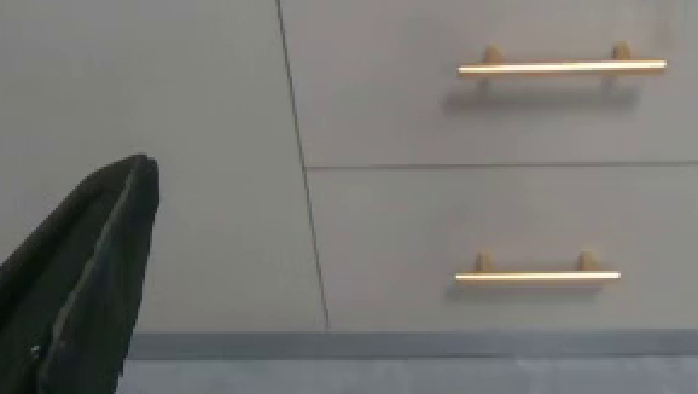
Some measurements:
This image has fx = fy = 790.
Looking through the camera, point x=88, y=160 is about 28.5 in away.
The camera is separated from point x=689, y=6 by 22.9 in.
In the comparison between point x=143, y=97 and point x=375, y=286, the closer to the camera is point x=143, y=97.
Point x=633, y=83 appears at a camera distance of 24.9 in.
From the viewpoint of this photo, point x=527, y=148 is 26.9 in away.
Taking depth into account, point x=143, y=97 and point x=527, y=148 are 13.0 in apart.
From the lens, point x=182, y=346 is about 36.6 in away.
